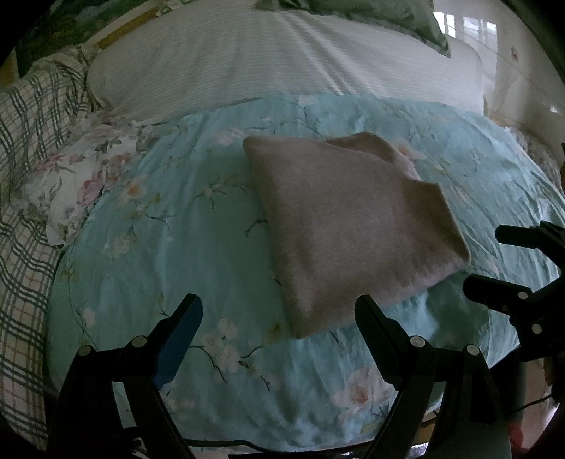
**Question:** Estimate, in the real 3D scene, the distance from the turquoise floral bedsheet at (159, 230) to the white striped cover at (282, 59). In centimeters, please. Return JSON.
**Answer:** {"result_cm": 50.5}

**Question:** How far is the turquoise floral bedsheet at (159, 230) from where the picture was taken, in centimeters? Return JSON.
**Answer:** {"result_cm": 31.4}

**Question:** how far away is pixel (169, 346) from the camera in this shot
In centimeters, please. Return JSON.
**Answer:** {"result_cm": 7.2}

**Question:** I'd like the distance from the camera to pixel (203, 66). In centimeters, please. Return JSON.
**Answer:** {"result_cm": 41.6}

